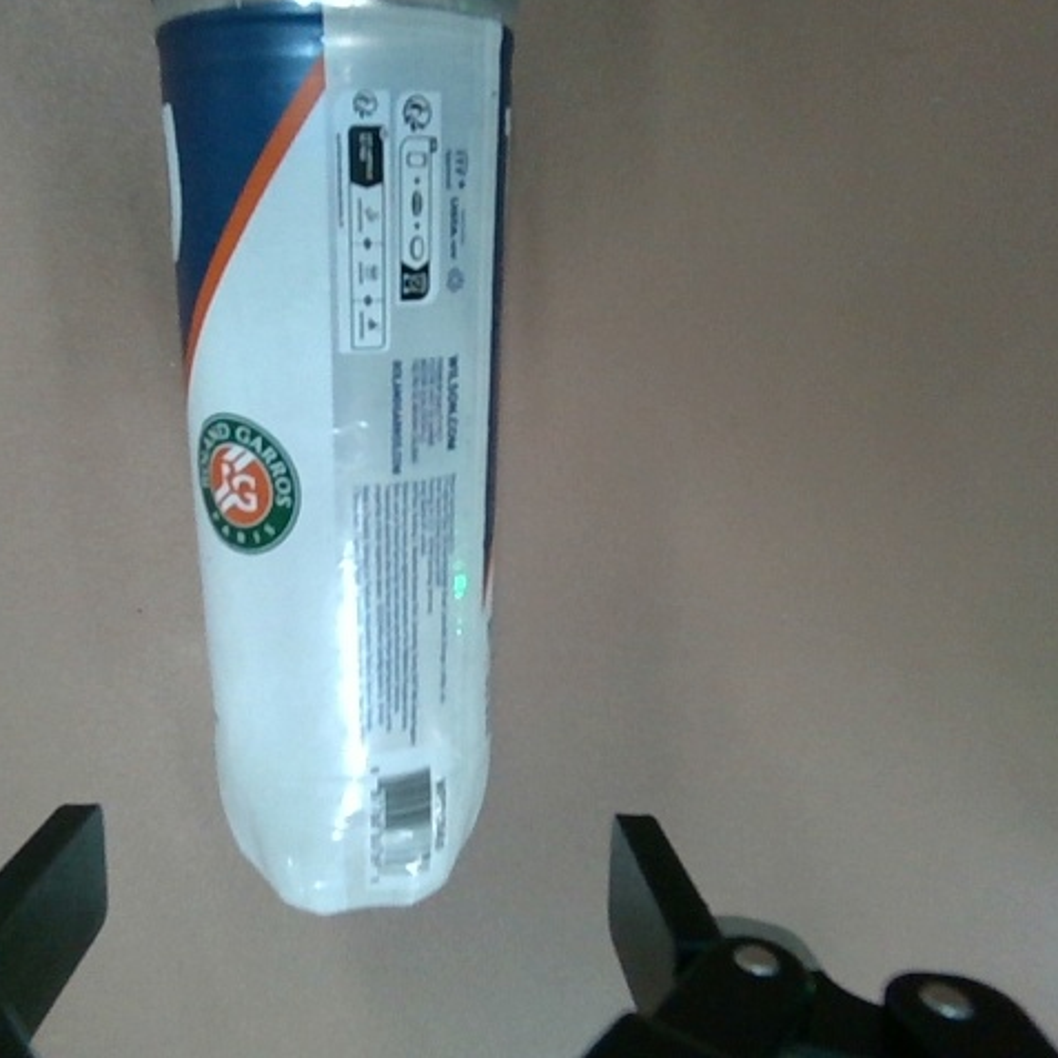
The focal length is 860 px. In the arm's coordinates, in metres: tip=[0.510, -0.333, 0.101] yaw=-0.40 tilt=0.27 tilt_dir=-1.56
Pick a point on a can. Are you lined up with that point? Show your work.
Can: pixel (340, 125)
Going straight down, the gripper lands at: (350, 752)
Error right in the image ≈ 0.004 m
Error up in the image ≈ 0.132 m
Image right, in the arm's axes = (cos(yaw), sin(yaw)) = (cos(-0.40), sin(-0.40)) = (0.921, -0.389)
Image up, in the arm's axes = (-sin(yaw), cos(yaw)) = (0.389, 0.921)
Move = error right × image right + error up × image up = 0.004 × (0.921, -0.389) + 0.132 × (0.389, 0.921) = (0.055, 0.120) m
Goal = tip + move = (0.510, -0.333) + (0.055, 0.120) = (0.565, -0.213) m
Length of the move = √(0.055² + 0.120²) = 0.132 m
Lined up (within 0.02 m)? 0.132 ≥ 0.02, so no
